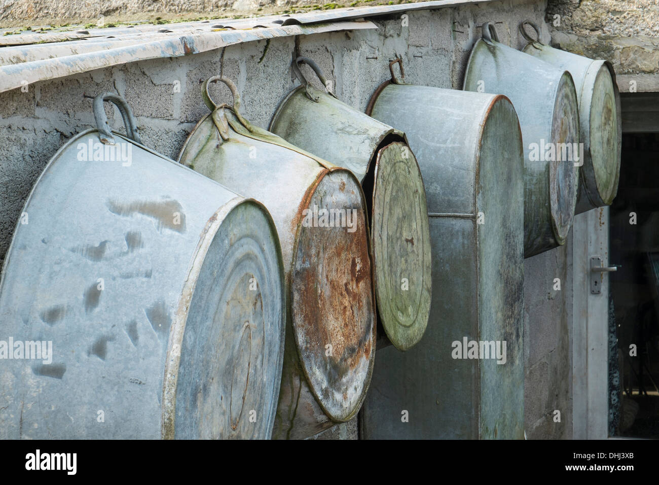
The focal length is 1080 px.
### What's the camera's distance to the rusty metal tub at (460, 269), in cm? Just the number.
280

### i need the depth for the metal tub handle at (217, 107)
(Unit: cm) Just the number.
225

